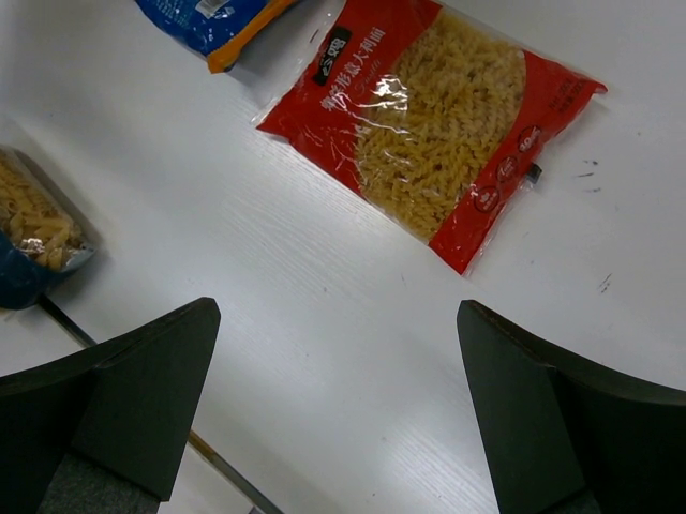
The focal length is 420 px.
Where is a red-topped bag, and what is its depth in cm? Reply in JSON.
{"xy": [424, 111], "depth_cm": 32.7}
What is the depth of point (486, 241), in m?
0.353
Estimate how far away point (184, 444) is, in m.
0.123
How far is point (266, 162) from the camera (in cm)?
40.3
